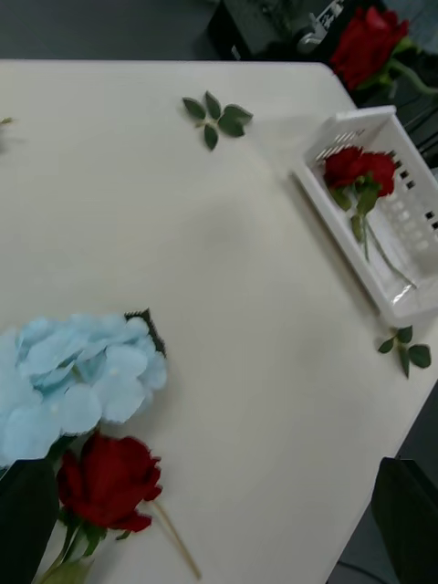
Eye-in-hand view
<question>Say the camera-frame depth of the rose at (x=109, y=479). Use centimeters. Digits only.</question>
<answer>26.8</answer>
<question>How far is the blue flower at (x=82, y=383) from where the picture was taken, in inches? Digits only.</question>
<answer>10.6</answer>
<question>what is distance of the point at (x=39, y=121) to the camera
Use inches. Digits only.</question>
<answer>16.7</answer>
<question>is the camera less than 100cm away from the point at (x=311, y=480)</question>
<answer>Yes.</answer>
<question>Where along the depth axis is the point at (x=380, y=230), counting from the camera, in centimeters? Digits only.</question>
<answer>73.6</answer>
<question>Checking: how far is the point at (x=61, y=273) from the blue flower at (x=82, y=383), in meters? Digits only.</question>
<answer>0.153</answer>
